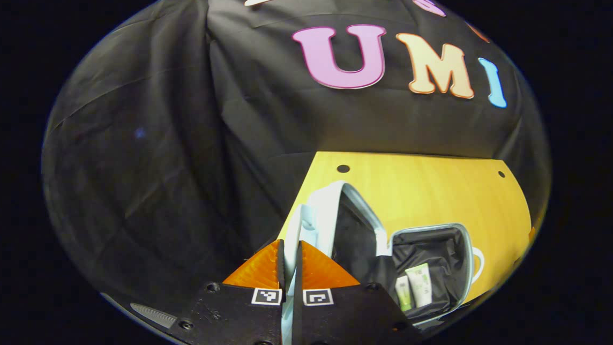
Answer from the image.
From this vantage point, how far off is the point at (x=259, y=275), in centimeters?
Close to 8.0 centimeters.

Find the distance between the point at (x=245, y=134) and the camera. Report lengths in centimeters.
Close to 74.5 centimeters.

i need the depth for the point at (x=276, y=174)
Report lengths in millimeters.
It's roughly 893 millimeters from the lens.

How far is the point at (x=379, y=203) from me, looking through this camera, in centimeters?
46.6 centimeters, roughly.

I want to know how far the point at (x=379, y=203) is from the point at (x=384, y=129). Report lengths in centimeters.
Roughly 34.9 centimeters in a straight line.

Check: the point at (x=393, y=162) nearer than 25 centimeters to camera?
No.

